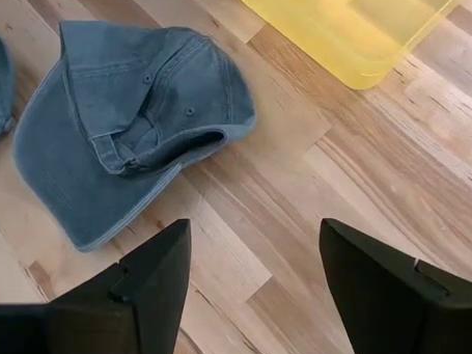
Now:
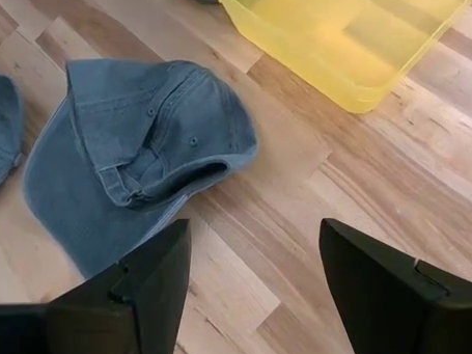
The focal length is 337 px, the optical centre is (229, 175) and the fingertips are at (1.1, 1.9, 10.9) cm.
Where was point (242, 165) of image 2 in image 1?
[238, 136]
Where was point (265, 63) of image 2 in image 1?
[266, 34]
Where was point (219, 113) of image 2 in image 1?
[217, 83]
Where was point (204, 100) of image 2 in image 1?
[203, 69]
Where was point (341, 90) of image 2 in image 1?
[344, 65]
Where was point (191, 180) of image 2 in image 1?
[186, 150]
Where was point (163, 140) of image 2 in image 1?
[159, 109]
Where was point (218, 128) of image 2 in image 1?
[215, 98]
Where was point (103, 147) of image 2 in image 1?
[97, 114]
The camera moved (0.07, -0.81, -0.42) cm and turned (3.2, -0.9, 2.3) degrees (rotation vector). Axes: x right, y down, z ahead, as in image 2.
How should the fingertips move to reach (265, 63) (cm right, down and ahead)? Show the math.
Same point in image 1: (266, 34)
Lens distortion: small
With the camera's turn undone = (266, 34) rotated by (-3.2, 0.9, -2.3) degrees = (265, 54)
Shift in y = 54 - 63 = -9 px, too small to triangulate
Depth: about 34.1 cm
Right of the camera = (x - centre x) * depth / focal length = (265 - 229) * 34.1 / 337 = 3.6 cm
Down from the camera = (y - centre y) * depth / focal length = (63 - 175) * 34.1 / 337 = -11.3 cm
Offset = (right, down, depth) - fingertips = (3.6, -11.3, 34.1) - (1.1, 1.9, 10.9) = (2.5, -13.2, 23.2) cm
If I closed now, would that point be between the fingertips? no
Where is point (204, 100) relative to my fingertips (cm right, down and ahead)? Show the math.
Same point in image 1: (203, 69)
Lens distortion: small, but there's too little parallax to triangulate reliably
Depth: about 31.5 cm
Right of the camera = (x - centre x) * depth / focal length = (204 - 229) * 31.5 / 337 = -2.3 cm
Down from the camera = (y - centre y) * depth / focal length = (100 - 175) * 31.5 / 337 = -7.0 cm
Offset = (right, down, depth) - fingertips = (-2.3, -7.0, 31.5) - (1.1, 1.9, 10.9) = (-3.4, -8.9, 20.6) cm
If I closed now, would that point be between the fingertips? no
